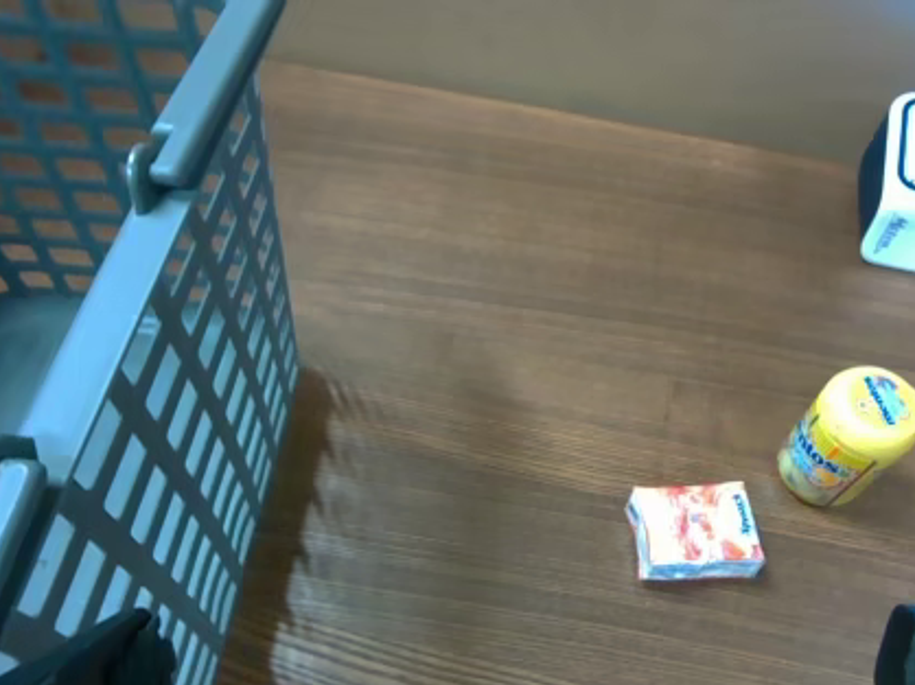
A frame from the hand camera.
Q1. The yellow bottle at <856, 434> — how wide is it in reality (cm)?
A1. 5.2

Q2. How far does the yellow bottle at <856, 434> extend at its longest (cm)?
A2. 9.9

